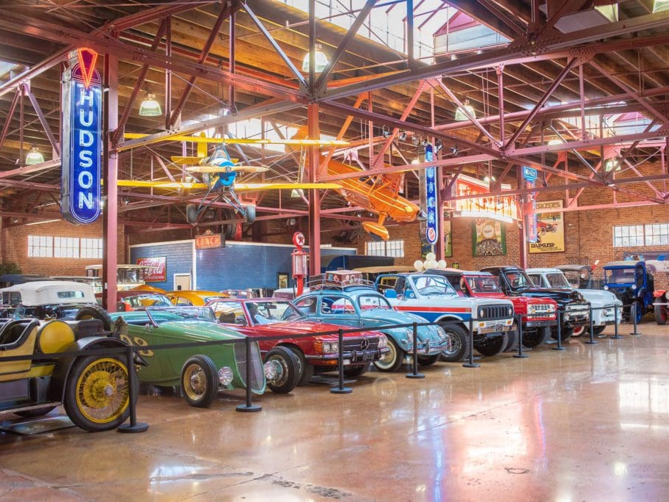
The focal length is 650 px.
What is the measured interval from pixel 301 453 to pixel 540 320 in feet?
31.6

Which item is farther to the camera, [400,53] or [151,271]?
[151,271]

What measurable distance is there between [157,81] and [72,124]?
21.9 ft

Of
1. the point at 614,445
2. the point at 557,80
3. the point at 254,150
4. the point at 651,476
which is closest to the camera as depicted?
the point at 651,476

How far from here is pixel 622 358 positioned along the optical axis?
1287cm

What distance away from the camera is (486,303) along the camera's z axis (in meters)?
12.8

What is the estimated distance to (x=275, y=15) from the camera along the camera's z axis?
14.9m

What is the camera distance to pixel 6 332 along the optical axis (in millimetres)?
7213

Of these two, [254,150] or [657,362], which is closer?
[657,362]

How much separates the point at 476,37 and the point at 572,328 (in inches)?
320

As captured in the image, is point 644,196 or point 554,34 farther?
point 644,196

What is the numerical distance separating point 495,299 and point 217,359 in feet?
23.5

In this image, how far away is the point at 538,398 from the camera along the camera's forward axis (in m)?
8.71

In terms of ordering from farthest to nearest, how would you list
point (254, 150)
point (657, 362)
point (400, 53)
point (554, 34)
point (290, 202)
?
point (290, 202) → point (254, 150) → point (400, 53) → point (657, 362) → point (554, 34)

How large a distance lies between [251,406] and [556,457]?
3.82m

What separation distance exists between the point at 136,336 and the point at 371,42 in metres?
10.8

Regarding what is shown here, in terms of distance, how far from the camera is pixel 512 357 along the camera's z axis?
13.5 meters

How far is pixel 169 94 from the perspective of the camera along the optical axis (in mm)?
13673

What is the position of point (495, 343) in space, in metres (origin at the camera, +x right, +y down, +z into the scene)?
(3.43, 1.96, 13.83)

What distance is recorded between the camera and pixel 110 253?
12448 millimetres

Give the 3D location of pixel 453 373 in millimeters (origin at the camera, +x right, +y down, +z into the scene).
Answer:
(2060, 2122, 11235)

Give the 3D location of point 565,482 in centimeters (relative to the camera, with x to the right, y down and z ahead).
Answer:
(177, 178, 498)

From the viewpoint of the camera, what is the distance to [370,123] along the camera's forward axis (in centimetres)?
1982
